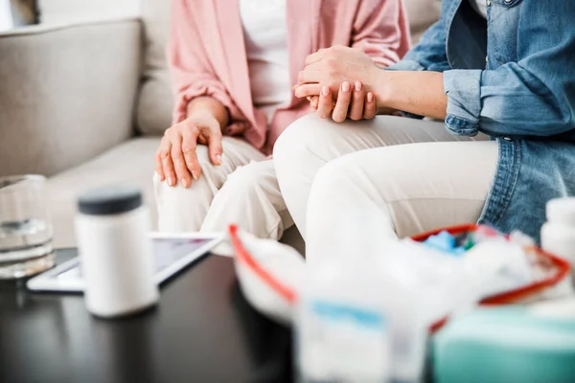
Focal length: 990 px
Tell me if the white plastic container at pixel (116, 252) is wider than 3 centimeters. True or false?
True
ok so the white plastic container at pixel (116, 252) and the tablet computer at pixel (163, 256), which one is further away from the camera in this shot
The tablet computer
